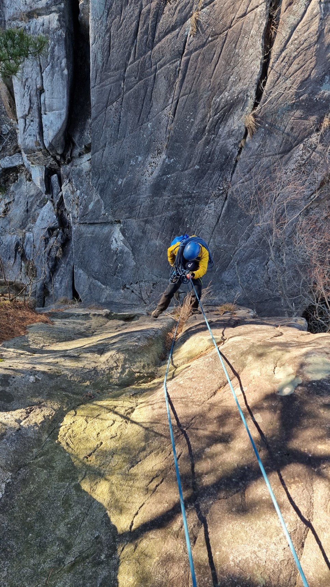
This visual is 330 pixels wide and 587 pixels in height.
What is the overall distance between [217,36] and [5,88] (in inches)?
331

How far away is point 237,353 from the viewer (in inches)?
138

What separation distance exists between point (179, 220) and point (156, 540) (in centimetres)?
832

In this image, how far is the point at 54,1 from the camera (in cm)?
1042

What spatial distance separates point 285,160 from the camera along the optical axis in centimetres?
830

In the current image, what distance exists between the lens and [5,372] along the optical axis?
11.2ft

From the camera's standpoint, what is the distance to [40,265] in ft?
43.8

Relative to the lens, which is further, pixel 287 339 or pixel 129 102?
pixel 129 102

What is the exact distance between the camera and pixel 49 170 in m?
13.1

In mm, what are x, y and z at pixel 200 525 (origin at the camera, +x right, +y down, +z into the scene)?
(233, 1515, 2148)

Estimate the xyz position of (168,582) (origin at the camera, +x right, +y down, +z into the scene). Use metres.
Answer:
(0.02, 1.69, 1.93)

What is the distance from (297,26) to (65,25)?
24.1ft

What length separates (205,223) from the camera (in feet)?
30.3

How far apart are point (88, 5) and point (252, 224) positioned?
29.0 feet

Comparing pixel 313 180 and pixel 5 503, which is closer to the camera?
pixel 5 503

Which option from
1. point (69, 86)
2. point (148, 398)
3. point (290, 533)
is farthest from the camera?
point (69, 86)

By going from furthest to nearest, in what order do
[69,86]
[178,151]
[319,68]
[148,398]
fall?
1. [69,86]
2. [178,151]
3. [319,68]
4. [148,398]

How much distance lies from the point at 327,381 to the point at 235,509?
1.31 m

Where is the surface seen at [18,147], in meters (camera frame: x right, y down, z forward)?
(-6.30, -6.26, 14.12)

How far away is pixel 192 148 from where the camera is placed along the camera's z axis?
908cm

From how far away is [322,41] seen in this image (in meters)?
7.47

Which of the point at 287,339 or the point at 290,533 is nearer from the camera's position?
the point at 290,533

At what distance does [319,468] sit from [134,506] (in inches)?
51.6
